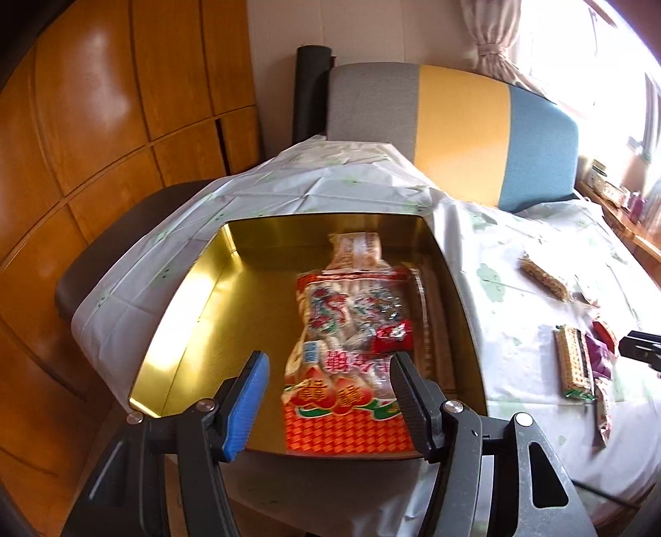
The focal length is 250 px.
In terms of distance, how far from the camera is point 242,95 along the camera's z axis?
3.263 ft

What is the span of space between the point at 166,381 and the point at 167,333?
0.049 meters

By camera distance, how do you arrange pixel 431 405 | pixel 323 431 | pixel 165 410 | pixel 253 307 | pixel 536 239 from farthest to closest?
pixel 536 239 > pixel 253 307 > pixel 165 410 > pixel 323 431 > pixel 431 405

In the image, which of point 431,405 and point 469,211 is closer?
point 431,405

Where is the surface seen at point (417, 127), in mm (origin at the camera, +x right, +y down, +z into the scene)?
(347, -623, 799)

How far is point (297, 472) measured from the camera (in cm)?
16.2

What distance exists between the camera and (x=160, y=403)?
7.44 inches

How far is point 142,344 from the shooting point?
25.2 centimetres

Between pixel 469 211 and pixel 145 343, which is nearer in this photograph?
pixel 145 343

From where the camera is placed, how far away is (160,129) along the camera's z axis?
0.653 meters

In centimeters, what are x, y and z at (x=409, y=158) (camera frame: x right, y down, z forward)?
(32.1, -51.7, 88.0)

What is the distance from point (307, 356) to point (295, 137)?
45.70 inches

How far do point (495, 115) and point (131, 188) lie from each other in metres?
1.360

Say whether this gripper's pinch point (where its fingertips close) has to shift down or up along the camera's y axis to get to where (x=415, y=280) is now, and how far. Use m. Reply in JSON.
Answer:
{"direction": "up", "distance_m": 0.043}

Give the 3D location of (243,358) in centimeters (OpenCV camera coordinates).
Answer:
(-8.5, 7.0, 23.8)

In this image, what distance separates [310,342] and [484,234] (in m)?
0.343

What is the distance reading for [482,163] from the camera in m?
0.773

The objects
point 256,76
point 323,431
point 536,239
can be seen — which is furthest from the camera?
point 256,76

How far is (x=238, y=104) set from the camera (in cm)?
100.0

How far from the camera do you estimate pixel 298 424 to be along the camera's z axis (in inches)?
6.89

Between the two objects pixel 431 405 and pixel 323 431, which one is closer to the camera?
pixel 431 405

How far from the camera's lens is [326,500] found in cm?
14.4

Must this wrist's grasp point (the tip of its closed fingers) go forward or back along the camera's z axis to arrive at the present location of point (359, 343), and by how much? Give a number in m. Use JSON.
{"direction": "forward", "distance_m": 0.089}

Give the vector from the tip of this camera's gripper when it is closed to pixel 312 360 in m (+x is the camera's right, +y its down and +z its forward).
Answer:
(-0.014, 0.026, 0.076)

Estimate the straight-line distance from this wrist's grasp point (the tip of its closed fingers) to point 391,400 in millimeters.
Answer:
90

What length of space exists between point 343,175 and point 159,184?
0.719m

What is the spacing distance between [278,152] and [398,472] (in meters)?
1.546
